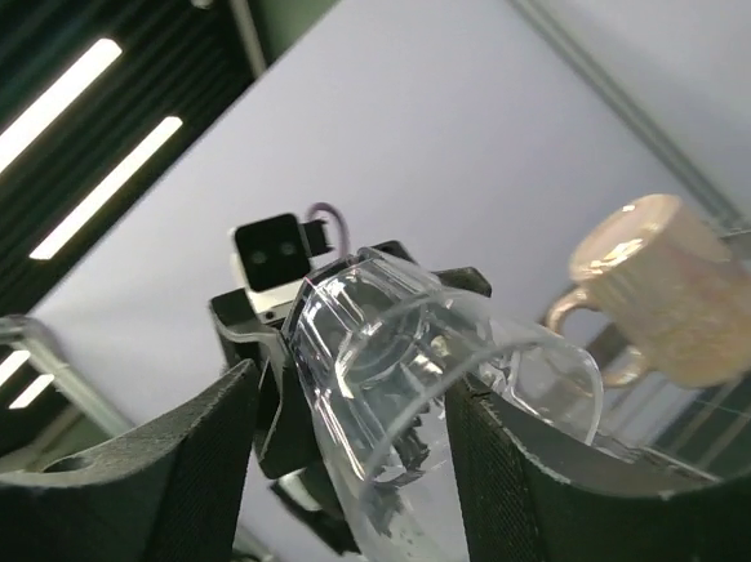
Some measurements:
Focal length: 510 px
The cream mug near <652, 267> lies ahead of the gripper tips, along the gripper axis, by 14 centimeters.
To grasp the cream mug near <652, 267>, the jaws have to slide right.
